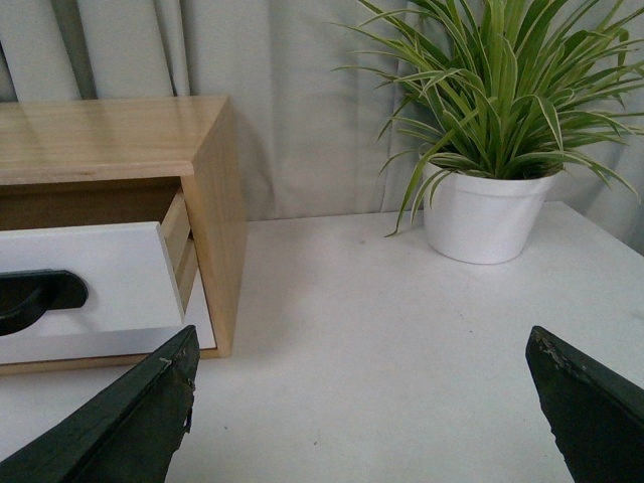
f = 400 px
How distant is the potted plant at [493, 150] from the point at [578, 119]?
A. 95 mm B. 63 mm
A.
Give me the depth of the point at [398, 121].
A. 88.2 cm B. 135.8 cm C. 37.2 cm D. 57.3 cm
D.
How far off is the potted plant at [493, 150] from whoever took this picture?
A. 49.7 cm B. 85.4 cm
A.
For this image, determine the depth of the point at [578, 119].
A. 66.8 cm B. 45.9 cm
B.
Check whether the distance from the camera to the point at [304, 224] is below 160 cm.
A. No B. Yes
B.
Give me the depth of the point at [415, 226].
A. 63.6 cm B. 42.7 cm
A.
